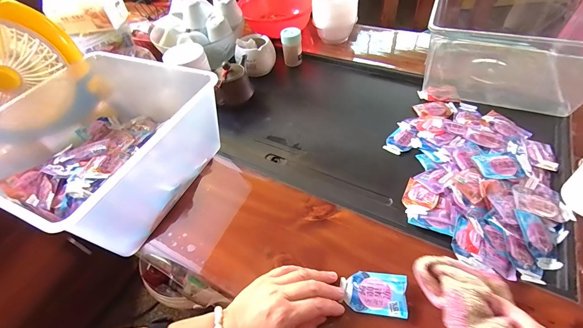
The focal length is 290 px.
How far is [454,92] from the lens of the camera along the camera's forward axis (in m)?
0.599

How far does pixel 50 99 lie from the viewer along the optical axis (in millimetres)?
523

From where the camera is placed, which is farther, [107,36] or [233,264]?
[107,36]

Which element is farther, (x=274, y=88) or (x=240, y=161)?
(x=274, y=88)

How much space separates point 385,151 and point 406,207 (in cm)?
13.1

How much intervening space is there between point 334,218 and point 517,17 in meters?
1.155

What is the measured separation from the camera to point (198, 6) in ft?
2.295

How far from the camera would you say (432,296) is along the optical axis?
28.3 centimetres

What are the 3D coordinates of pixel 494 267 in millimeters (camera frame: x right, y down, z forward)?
(254, 130, 359)

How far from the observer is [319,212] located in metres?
0.440

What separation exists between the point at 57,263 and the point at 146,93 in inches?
24.76

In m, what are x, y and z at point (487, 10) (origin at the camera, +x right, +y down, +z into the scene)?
(0.785, -0.614, 1.148)

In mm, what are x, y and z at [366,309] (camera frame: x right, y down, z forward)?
(90, 173, 342)

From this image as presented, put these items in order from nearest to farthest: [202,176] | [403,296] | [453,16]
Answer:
[403,296], [202,176], [453,16]

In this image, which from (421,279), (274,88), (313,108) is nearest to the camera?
(421,279)

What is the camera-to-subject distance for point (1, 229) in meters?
0.685

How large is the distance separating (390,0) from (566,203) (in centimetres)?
103.3

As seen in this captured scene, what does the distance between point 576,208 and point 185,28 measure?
0.839 meters

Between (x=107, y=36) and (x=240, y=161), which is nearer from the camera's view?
(x=240, y=161)

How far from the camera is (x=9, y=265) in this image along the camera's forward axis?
2.392ft

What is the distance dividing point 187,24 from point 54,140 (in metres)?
0.396

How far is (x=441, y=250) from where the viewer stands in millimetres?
379

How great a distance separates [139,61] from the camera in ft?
1.844
